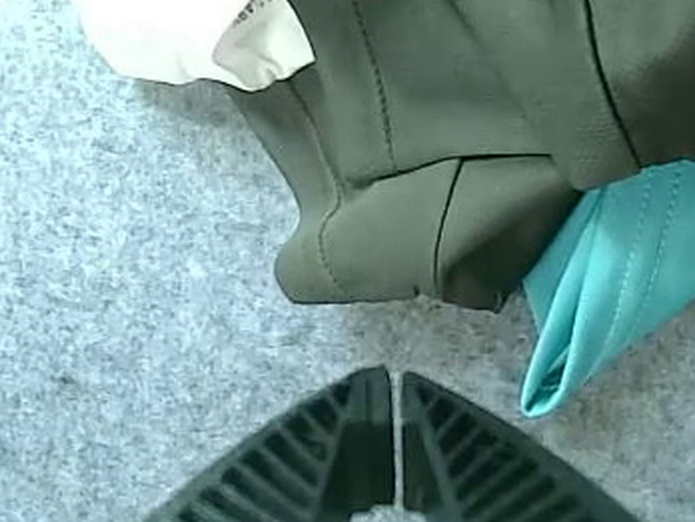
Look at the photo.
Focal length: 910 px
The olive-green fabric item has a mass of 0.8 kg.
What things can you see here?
Olive-green, teal and white fabric items, a speckled grey surface, black gripper fingers
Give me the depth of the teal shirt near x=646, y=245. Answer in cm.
It's about 18.7 cm away.
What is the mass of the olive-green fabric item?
0.8 kg
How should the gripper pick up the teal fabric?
Pinch its free folded end and lift gently
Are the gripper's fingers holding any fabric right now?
No, the gripper's fingers are empty.
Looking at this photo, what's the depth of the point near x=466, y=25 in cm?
Its depth is about 18.1 cm.
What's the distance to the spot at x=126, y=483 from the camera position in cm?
Around 27.7 cm.
